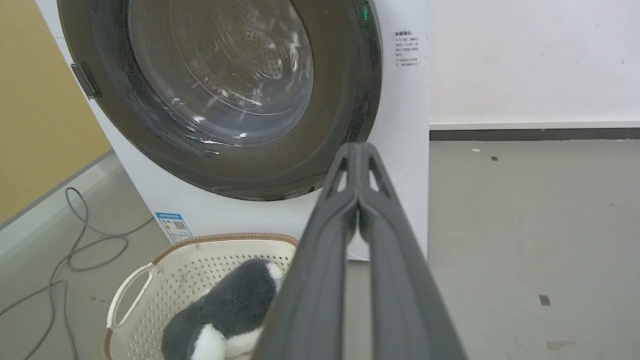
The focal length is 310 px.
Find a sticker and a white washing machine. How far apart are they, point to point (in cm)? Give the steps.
Sticker: pixel (407, 40), depth ~ 38.7 cm
White washing machine: pixel (239, 21), depth ~ 45.4 cm
Difference across the image ~ 24.5 cm
Depth difference = 45.4 - 38.7 = 6.7 cm
Straight-line distance = sqrt(difference across the image**2 + depth difference**2) = sqrt(24.5**2 + 6.7**2) = 25.4 cm
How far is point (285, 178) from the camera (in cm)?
49.9
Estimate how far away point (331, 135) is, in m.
0.440
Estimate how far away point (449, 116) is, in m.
0.990
